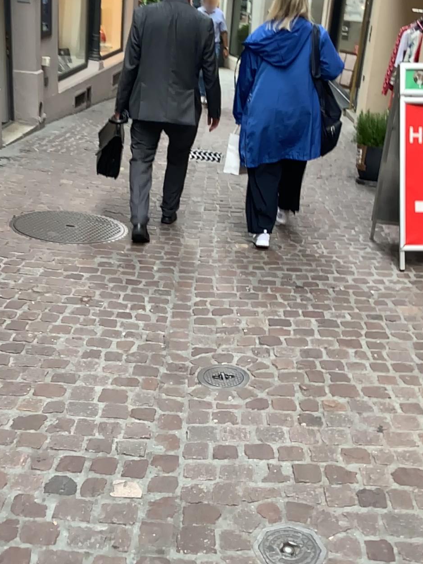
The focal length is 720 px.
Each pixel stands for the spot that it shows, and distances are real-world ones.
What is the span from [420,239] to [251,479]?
2.42 m

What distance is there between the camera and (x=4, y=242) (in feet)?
13.7

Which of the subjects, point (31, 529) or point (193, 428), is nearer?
point (31, 529)

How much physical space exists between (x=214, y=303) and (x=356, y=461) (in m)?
1.43

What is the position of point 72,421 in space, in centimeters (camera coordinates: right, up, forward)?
(-48, -48, 251)

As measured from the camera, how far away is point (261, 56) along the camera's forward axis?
4212 mm

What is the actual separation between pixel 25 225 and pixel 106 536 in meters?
2.92

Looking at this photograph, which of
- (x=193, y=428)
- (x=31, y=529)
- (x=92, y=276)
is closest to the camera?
(x=31, y=529)

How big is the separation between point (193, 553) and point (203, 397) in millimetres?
834

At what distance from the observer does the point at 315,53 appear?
427cm

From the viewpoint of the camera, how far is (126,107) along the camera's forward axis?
14.2 ft

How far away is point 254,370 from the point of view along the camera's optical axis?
2949 mm

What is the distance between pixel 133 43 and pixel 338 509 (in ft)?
9.97

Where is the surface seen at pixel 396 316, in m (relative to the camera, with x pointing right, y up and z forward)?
(0.91, -0.17, 3.51)

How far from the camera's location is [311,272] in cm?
411

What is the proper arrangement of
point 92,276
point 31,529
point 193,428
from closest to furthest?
point 31,529
point 193,428
point 92,276

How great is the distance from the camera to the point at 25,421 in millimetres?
2474

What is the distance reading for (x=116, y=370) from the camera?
2.88 m

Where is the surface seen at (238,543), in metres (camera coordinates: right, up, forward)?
(0.07, -0.72, 1.99)

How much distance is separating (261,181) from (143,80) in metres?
0.99

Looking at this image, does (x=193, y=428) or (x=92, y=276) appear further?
(x=92, y=276)

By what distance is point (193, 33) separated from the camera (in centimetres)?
419
